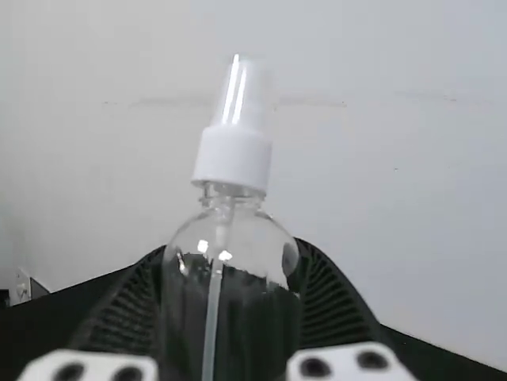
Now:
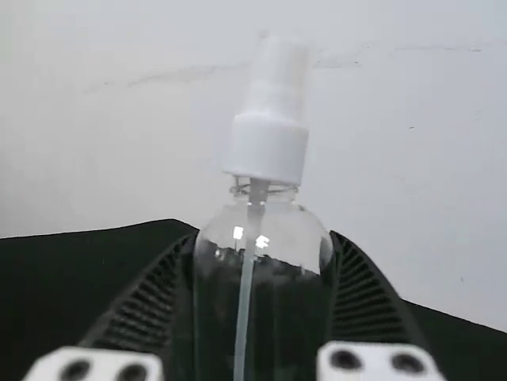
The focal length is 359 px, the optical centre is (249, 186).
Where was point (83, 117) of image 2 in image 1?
[105, 155]
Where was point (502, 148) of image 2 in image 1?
[482, 197]
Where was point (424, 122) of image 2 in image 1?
[411, 171]
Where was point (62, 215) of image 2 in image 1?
[99, 240]
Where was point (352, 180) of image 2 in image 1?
[350, 220]
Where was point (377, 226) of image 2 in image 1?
[376, 262]
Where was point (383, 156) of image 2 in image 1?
[376, 200]
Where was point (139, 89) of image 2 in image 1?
[151, 130]
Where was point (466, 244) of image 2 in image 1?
[454, 281]
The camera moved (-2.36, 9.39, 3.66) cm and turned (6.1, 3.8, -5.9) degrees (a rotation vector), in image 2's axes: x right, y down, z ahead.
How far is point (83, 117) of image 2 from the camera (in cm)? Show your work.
Same point in image 1: (105, 155)
Lens distortion: small
Without the rotation = (105, 155) rotated by (-6.1, -3.8, 5.9) degrees = (80, 177)
Parallax in y = 177 - 117 = 60 px
Pixels from centre = 177 - 186 = -9 px
Depth = (focal length * move down - pixels from centre * move ahead) / parallax = (359 * 9.39 - (-9) * 3.66) / 60 = (3371.01 - (-32.94)) / 60 = 3403.95 / 60 = 56.7 cm
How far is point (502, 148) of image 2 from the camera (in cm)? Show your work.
Same point in image 1: (482, 197)
Lens distortion: small
Without the rotation = (482, 197) rotated by (-6.1, -3.8, 5.9) degrees = (448, 256)
Parallax in y = 256 - 148 = 108 px
Pixels from centre = 256 - 186 = 70 px
Depth = (focal length * move down - pixels from centre * move ahead) / parallax = (359 * 9.39 - 70 * 3.66) / 108 = (3371.01 - 256.2) / 108 = 3114.81 / 108 = 28.8 cm
